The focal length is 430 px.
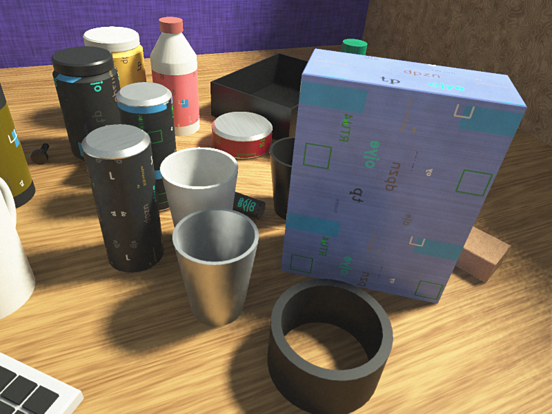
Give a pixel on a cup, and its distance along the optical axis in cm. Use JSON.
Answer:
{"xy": [217, 279], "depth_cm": 32.1}

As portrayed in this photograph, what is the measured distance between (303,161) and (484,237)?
0.231 metres

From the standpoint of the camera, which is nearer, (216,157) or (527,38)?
(216,157)

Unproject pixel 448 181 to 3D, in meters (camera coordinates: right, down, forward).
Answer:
(0.132, -0.019, 0.328)

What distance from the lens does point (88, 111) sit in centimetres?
50.7

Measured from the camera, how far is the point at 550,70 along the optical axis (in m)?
0.662

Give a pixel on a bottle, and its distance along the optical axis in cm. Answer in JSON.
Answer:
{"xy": [177, 74], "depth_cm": 57.1}

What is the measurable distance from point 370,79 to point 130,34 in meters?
0.412

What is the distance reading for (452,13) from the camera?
2.654 feet

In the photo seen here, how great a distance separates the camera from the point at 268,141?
0.590 m

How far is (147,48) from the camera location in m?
0.875

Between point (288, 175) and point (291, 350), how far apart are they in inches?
7.73

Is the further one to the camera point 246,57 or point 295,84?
point 246,57

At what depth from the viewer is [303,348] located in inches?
14.03

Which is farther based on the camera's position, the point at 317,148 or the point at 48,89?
the point at 48,89

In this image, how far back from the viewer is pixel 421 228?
0.358m

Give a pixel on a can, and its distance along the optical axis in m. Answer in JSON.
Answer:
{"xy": [125, 196], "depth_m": 0.351}

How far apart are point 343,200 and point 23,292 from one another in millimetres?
286

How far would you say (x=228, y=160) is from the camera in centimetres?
40.6

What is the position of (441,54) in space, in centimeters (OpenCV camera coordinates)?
(33.0, -30.4, 85.3)
